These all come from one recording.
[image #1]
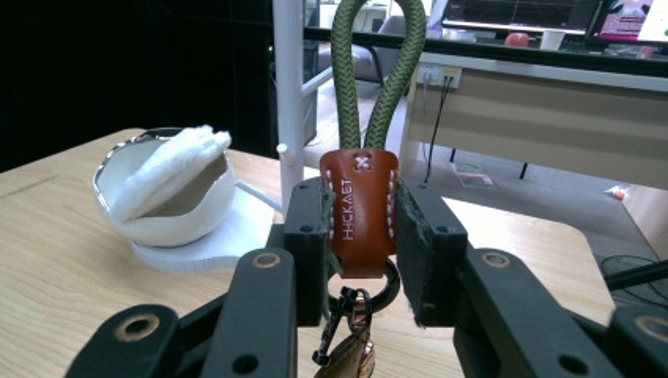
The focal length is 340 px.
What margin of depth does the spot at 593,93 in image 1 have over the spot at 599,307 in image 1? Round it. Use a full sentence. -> The depth of the spot at 593,93 in image 1 exceeds that of the spot at 599,307 in image 1 by 0.89 m.
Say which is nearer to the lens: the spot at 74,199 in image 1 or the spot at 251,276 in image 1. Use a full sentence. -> The spot at 74,199 in image 1 and the spot at 251,276 in image 1 differ in depth, and the closer of them is the spot at 251,276 in image 1.
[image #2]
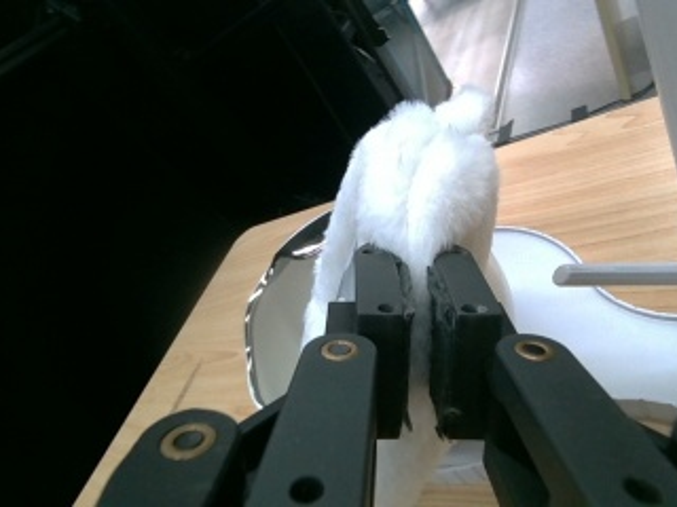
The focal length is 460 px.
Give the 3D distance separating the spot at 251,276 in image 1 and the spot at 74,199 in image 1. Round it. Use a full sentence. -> A string stretched from the spot at 251,276 in image 1 to the spot at 74,199 in image 1 would measure 0.52 m.
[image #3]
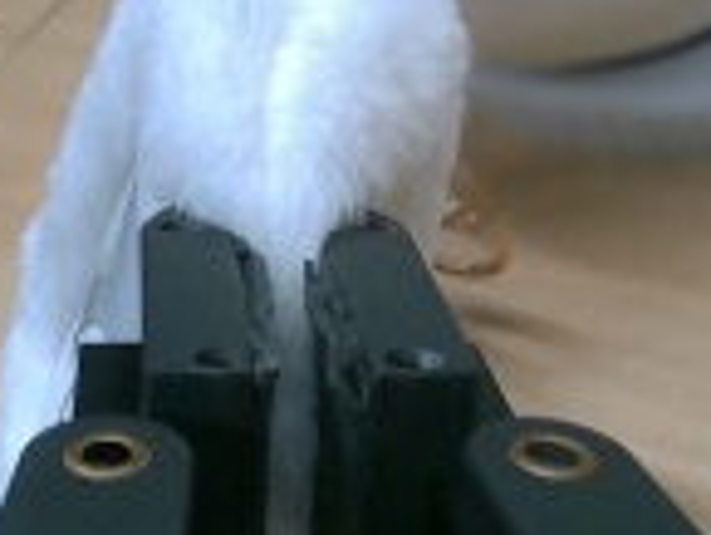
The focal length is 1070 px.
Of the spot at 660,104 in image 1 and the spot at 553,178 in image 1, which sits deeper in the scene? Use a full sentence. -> Measured from the camera, the farther of the spot at 660,104 in image 1 and the spot at 553,178 in image 1 is the spot at 553,178 in image 1.
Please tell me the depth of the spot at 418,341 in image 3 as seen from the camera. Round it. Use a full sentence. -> Measured from the camera, the spot at 418,341 in image 3 is 0.08 m away.
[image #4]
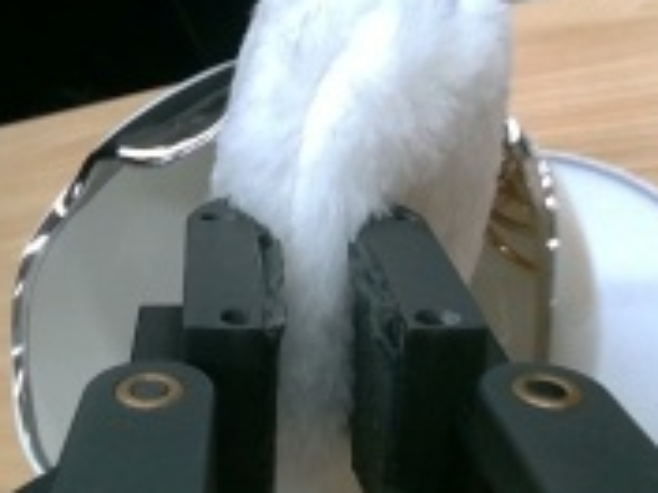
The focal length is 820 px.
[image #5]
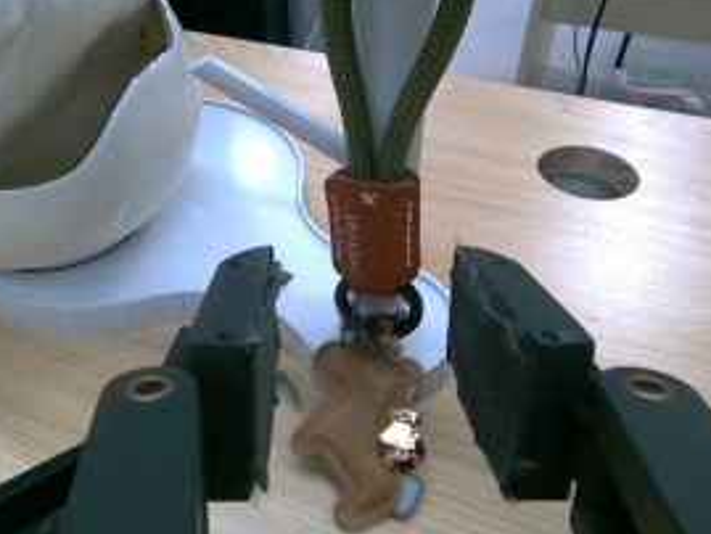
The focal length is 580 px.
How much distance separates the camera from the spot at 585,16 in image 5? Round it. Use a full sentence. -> The image puts the spot at 585,16 in image 5 at a depth of 1.26 m.
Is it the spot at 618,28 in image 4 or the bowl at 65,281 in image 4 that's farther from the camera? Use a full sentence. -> Between the spot at 618,28 in image 4 and the bowl at 65,281 in image 4, the greater distance from the camera belongs to the spot at 618,28 in image 4.
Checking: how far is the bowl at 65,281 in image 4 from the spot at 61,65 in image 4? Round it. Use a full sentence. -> Going straight from the bowl at 65,281 in image 4 to the spot at 61,65 in image 4 covers 1.20 m.
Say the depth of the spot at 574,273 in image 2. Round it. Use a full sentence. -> The distance between the lens and the spot at 574,273 in image 2 is 0.14 m.
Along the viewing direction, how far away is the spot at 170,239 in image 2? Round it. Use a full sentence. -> The depth of the spot at 170,239 in image 2 is 1.28 m.
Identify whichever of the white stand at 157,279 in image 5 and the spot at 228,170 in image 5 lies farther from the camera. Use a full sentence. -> Measured from the camera, the farther of the white stand at 157,279 in image 5 and the spot at 228,170 in image 5 is the spot at 228,170 in image 5.
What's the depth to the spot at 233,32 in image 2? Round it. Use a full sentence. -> The image puts the spot at 233,32 in image 2 at a depth of 1.19 m.
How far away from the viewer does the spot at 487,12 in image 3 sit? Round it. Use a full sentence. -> Seen from the camera, the spot at 487,12 in image 3 lies at a depth of 0.22 m.
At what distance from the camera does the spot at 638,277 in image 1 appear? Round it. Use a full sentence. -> The spot at 638,277 in image 1 has a depth from the camera of 1.13 m.
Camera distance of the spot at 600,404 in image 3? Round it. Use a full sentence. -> The image puts the spot at 600,404 in image 3 at a depth of 0.22 m.
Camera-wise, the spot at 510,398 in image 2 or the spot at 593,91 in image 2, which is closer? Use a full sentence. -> Looking at the spot at 510,398 in image 2 and the spot at 593,91 in image 2, the camera sits closer to the spot at 510,398 in image 2.
